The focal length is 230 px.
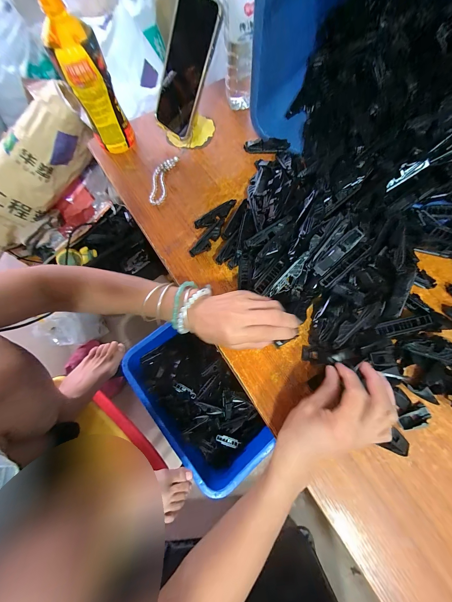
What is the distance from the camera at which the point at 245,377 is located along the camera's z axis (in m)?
0.311

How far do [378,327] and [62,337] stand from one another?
966 millimetres

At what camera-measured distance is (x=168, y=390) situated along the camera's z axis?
62.6 centimetres

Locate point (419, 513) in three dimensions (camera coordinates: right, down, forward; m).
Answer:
(0.215, 0.236, 0.256)

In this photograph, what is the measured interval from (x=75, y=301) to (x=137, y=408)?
2.299 ft

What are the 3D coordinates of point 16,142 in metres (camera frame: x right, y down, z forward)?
(-0.518, -0.392, 0.569)

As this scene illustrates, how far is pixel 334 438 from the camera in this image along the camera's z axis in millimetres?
212

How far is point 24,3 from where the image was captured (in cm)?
67.2

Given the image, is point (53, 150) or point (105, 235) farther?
point (105, 235)

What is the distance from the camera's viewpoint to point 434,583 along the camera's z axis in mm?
238

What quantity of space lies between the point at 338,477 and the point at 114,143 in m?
0.628

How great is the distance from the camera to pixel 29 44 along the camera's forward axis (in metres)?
0.749

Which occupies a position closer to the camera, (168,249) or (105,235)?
(168,249)

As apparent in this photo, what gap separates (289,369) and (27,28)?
4.083 ft

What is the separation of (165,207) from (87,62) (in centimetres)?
20.6

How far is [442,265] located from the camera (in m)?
0.353

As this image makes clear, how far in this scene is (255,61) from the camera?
0.369m

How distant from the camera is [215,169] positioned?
428 mm

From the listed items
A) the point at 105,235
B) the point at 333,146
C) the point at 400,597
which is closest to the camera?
the point at 400,597

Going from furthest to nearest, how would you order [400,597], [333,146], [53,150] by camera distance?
[53,150], [333,146], [400,597]

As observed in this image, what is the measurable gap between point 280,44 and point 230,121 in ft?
0.449

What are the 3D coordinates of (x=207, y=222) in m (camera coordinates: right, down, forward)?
(-0.031, -0.130, 0.380)

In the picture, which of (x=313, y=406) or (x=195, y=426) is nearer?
(x=313, y=406)
